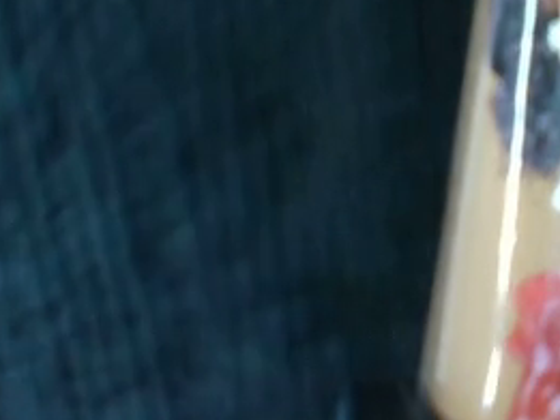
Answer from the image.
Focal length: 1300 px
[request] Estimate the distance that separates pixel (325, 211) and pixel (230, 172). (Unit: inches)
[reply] about 0.5in
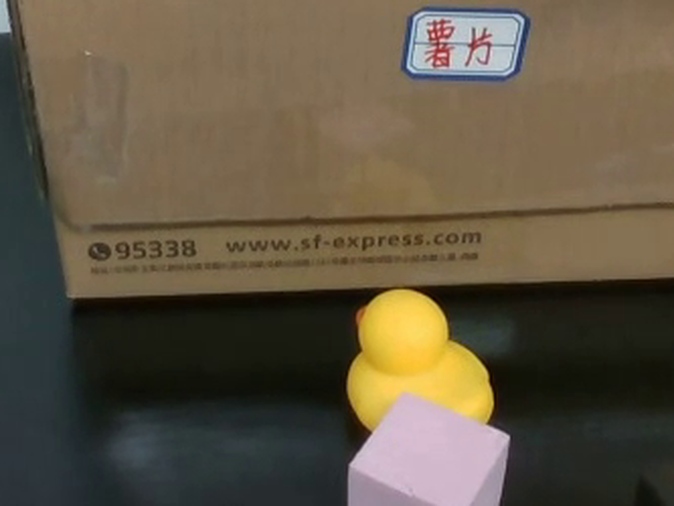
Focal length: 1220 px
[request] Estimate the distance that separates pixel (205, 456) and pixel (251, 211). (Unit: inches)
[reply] about 3.6in
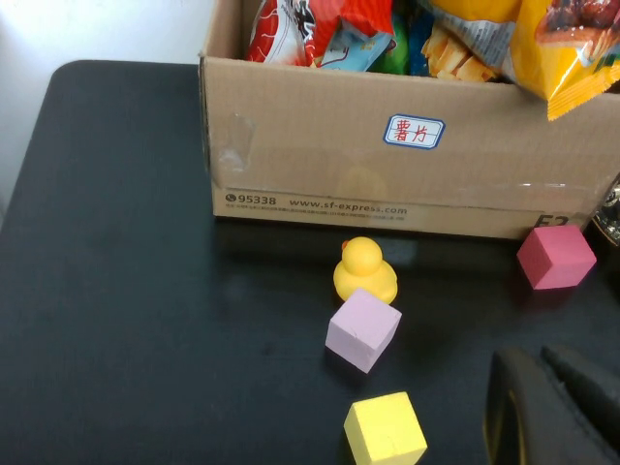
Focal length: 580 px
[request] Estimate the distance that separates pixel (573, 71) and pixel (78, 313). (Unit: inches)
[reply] about 14.3in
